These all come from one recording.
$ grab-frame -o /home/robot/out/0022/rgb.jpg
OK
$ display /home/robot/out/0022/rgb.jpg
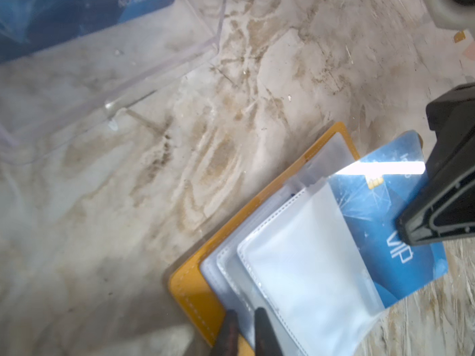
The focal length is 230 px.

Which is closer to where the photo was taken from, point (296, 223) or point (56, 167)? Point (56, 167)
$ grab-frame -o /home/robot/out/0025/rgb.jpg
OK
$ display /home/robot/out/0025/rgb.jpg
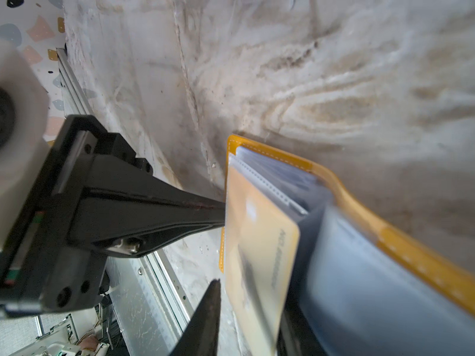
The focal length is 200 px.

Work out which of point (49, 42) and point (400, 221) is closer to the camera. Point (400, 221)
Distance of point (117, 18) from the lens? 20.4 cm
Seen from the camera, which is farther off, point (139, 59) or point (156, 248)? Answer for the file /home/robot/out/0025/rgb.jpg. Point (139, 59)
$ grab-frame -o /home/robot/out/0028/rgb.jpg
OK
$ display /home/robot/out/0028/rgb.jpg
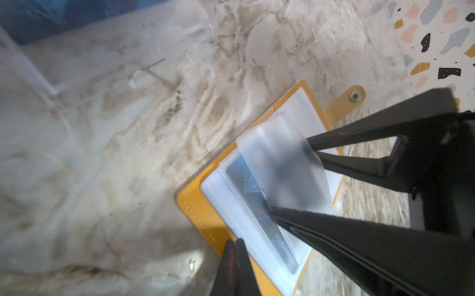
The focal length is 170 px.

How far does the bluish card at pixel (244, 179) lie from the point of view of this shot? 10.6 cm
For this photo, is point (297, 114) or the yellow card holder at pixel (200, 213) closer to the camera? The yellow card holder at pixel (200, 213)
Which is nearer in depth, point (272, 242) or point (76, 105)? Point (76, 105)
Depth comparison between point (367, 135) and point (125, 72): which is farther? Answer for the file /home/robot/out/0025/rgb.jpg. Point (125, 72)
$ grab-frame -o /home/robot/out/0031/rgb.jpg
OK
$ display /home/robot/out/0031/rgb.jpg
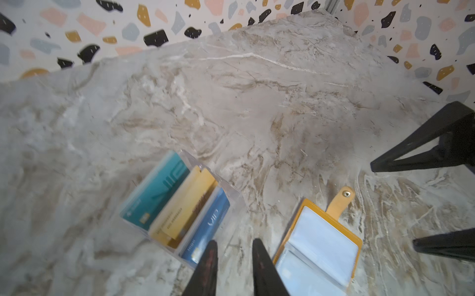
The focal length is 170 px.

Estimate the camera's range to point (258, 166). 30.2 cm
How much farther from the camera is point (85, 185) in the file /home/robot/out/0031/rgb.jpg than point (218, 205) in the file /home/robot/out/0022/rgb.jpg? 14.1 cm
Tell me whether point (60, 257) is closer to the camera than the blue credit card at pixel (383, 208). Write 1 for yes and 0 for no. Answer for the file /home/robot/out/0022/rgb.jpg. 1
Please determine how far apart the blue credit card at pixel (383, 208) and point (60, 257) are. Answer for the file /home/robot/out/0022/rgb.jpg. 13.6 cm
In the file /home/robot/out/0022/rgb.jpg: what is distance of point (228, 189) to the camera 11.6 cm
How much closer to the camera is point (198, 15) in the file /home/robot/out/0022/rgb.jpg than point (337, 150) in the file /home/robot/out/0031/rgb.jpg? 20.9 cm
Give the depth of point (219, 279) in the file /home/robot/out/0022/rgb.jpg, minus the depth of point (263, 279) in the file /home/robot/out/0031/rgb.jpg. 2.6 cm
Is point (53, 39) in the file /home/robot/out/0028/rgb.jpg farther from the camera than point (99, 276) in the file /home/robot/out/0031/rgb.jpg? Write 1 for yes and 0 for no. 0
